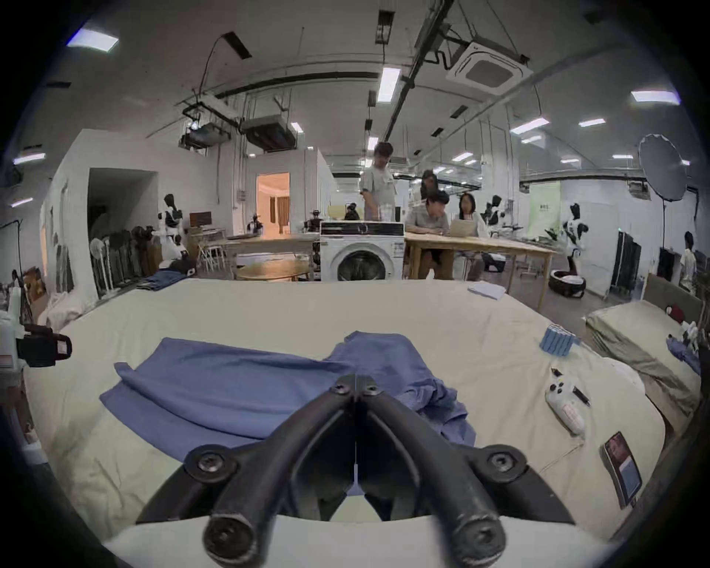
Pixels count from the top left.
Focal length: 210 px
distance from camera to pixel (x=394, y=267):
1.48m.
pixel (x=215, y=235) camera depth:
4.60m.
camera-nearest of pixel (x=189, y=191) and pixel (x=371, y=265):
Pixel (x=371, y=265).
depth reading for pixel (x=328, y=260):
1.45m.
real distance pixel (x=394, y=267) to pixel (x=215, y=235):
5.13m.
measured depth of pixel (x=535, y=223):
3.53m.
